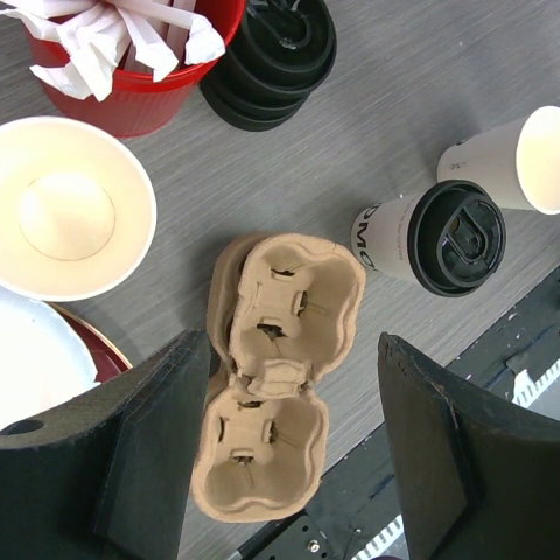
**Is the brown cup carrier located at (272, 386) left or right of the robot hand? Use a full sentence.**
The brown cup carrier located at (272, 386) is positioned to the gripper's left.

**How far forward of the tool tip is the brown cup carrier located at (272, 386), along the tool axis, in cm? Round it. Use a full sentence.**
Along the gripper's pointing direction, the brown cup carrier located at (272, 386) lies ahead of the fingertips by 7 cm.

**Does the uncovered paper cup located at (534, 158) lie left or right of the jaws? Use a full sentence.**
Compared with the jaws, the uncovered paper cup located at (534, 158) is off to the right.

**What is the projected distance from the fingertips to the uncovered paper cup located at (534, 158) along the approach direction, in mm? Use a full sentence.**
Only counting the approach direction, the uncovered paper cup located at (534, 158) is forward of the fingertip plane by 253 mm.

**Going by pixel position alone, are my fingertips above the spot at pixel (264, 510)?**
Yes.

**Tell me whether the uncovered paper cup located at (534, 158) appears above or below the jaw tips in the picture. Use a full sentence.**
The uncovered paper cup located at (534, 158) appears above the jaw tips in the picture.

